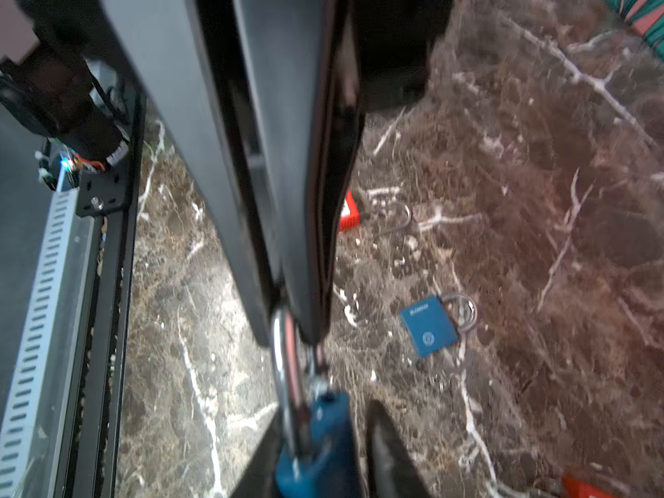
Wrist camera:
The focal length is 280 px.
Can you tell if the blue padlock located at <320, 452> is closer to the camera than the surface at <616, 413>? Yes
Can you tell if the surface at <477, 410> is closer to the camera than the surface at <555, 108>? Yes
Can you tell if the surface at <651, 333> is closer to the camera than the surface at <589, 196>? Yes
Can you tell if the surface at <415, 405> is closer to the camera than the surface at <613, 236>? Yes
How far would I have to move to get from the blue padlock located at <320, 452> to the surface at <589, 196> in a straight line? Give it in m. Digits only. 0.384
